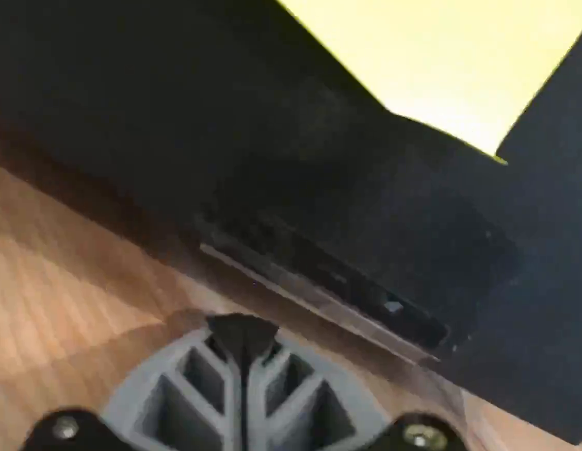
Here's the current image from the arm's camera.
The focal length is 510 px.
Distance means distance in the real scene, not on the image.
How far are pixel x=35, y=37 and pixel x=89, y=273 from each other? Reply in plain English.
Best guess: 5.9 cm.
Pixel x=206, y=344 and pixel x=35, y=37: which is further from the camera? Reply in plain English.
Pixel x=206, y=344 sits farther back.
Say the depth of pixel x=581, y=61. Reply in plain English.
Around 10.0 cm.
